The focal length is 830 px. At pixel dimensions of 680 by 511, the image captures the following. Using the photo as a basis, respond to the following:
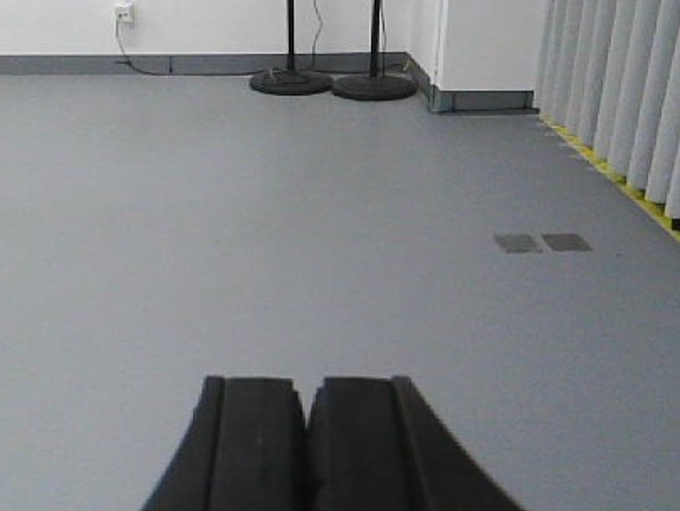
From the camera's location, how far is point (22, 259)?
2.208 metres

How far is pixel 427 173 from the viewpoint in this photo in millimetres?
2835

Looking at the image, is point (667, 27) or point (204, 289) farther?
point (667, 27)

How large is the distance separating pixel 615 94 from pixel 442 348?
1.345 metres

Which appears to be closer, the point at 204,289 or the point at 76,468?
the point at 76,468

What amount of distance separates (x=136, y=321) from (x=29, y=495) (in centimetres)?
57.3

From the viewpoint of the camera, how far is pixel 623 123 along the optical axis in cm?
268.5

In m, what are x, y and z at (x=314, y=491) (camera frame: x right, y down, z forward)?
(-0.003, 0.031, 0.110)

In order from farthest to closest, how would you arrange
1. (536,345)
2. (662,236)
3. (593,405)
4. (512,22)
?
(512,22)
(662,236)
(536,345)
(593,405)

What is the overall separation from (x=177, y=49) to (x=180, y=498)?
13.617 feet

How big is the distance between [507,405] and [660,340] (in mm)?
457

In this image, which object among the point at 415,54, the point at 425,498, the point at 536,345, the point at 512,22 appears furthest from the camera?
the point at 415,54

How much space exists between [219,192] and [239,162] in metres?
0.295

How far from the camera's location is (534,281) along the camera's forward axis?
7.028 ft

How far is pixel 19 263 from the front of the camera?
2.187 metres

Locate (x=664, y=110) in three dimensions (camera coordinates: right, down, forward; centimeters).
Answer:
(93.4, -42.2, 243.8)

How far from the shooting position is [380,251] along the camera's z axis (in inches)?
89.75

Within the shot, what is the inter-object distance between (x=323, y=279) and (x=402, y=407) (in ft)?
6.553

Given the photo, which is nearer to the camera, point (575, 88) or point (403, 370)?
point (403, 370)

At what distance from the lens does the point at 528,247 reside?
7.593ft

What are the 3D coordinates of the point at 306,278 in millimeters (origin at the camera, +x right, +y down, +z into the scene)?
(-85, 58, 2132)

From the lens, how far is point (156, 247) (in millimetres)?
2282

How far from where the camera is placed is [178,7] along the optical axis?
3955 mm
